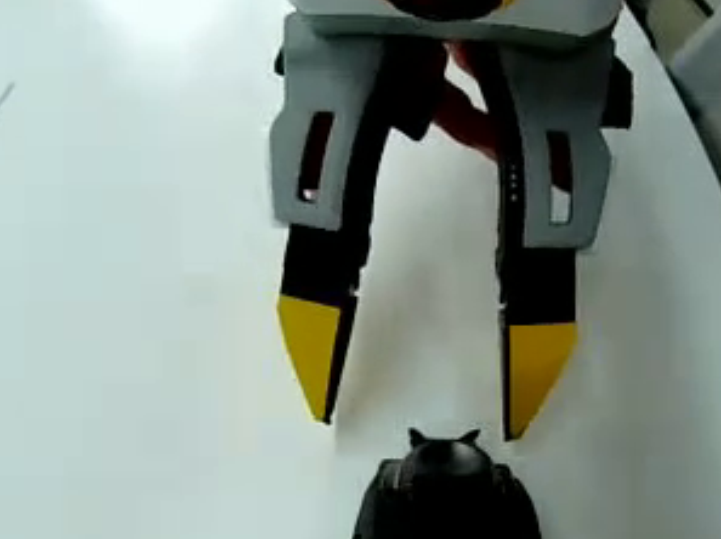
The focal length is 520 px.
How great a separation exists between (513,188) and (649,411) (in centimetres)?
11.0

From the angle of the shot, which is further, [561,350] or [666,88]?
[666,88]

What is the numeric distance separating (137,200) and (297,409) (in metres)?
0.167

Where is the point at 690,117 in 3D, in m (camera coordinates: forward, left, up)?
(0.283, -0.214, 0.110)

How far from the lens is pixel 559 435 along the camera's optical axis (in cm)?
17.5

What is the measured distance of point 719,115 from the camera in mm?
261

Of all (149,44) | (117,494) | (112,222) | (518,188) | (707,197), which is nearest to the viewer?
(518,188)

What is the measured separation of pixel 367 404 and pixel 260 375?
1.86 inches

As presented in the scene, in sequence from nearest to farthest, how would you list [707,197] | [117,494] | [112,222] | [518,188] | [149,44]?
[518,188] < [117,494] < [707,197] < [112,222] < [149,44]

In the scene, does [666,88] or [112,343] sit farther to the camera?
[666,88]

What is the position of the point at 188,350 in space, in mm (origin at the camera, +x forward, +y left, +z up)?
(220, 78, -34)

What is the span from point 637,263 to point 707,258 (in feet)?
0.133

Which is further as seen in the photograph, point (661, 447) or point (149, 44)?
point (149, 44)

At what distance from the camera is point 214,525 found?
0.175m

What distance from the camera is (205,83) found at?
34.0cm

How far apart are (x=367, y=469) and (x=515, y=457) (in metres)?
0.055

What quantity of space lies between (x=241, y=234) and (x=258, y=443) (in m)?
0.105

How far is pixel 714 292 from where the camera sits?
197mm

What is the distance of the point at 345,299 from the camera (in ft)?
0.539

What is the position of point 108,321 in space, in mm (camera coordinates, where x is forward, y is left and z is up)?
(237, 129, -22)

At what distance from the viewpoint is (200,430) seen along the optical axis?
0.649 feet

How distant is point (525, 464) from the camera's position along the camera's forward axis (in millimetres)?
171

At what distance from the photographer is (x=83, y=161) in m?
0.317
